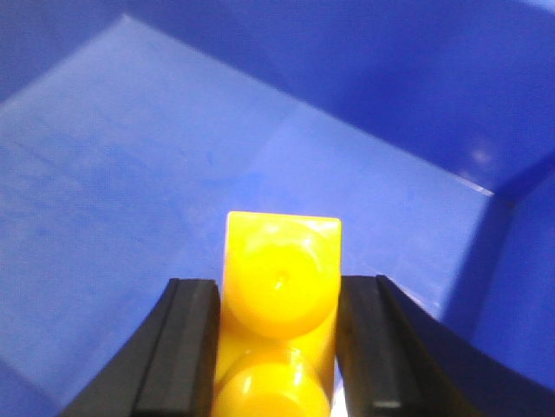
Input: Guess how far the spot at pixel column 237, row 395 is from the lens. (in millimetres) Just the number.
Output: 94
Input: Along the optical axis, what's the offset from the spot at pixel column 213, row 350 to the spot at pixel column 362, row 261 in millimetres? Just the number.
Output: 216
Input: Is the spot at pixel column 72, row 151 less than 800 mm from the camera? True or false?
Output: true
Input: Any idea how far the spot at pixel column 400, row 384 is from the spot at pixel column 237, row 395 in millimetres? Just the number.
Output: 36
Input: How far does the spot at pixel column 400, row 384 lie from the point of view of this shot in millimetres? Just the number.
Output: 76
Input: What's the distance to the spot at pixel column 516, row 50 from the camera position in millimetres? Just the number.
Output: 272
